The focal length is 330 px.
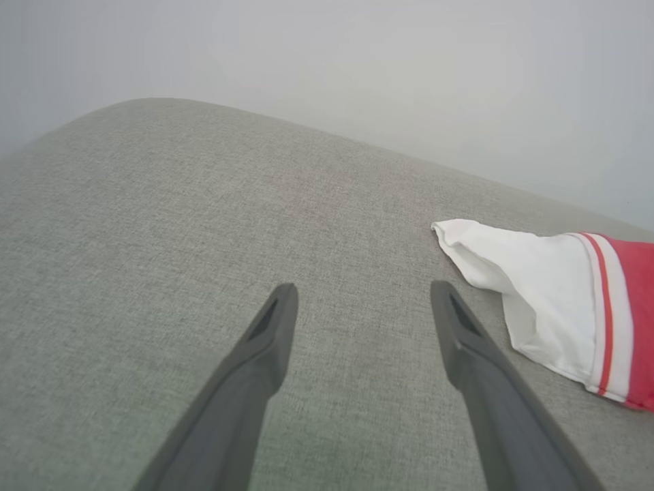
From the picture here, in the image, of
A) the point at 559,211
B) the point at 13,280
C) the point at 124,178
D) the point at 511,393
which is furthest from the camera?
the point at 559,211

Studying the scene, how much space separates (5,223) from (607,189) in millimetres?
763

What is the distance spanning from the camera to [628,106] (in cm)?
44.8

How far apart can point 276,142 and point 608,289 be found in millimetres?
300

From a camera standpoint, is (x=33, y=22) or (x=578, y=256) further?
(x=33, y=22)

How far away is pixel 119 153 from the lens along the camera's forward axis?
298 mm

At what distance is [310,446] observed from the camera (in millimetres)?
141

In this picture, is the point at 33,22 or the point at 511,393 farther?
the point at 33,22

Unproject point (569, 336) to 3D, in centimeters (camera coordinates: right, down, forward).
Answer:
(13.8, 5.2, 17.1)

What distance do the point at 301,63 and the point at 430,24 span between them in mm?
203

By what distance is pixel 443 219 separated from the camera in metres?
0.270

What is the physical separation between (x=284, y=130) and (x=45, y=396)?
11.73 inches

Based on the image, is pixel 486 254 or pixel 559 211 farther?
pixel 559 211

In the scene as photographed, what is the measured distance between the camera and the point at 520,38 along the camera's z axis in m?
0.442

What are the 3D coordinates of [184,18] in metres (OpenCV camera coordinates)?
(-0.216, -0.347, 0.543)

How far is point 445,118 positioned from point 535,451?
22.19 inches

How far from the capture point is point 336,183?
292 millimetres

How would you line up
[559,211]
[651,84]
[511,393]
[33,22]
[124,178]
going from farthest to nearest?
[33,22], [651,84], [559,211], [124,178], [511,393]

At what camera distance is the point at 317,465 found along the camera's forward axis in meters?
0.137

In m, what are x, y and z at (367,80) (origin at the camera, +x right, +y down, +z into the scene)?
(0.065, -0.260, 0.532)

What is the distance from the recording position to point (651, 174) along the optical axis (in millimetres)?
493

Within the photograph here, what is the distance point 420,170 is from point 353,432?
26.6cm

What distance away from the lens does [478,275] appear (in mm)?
214
